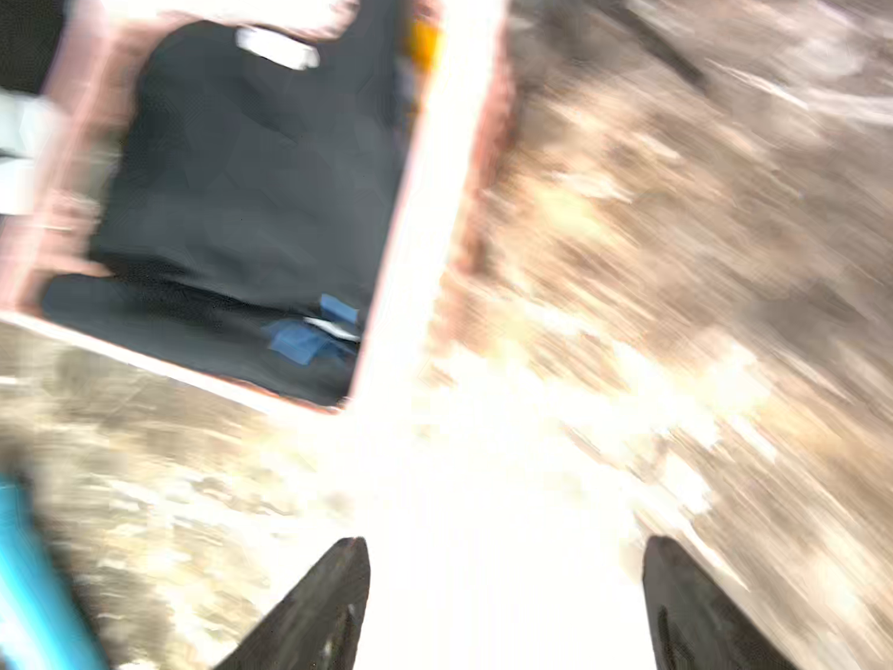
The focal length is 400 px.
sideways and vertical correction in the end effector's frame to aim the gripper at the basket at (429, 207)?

left by 36 millimetres, up by 49 millimetres

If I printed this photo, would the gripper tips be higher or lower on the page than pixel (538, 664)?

higher

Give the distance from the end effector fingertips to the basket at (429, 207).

148 millimetres

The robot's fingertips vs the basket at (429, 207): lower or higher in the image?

lower

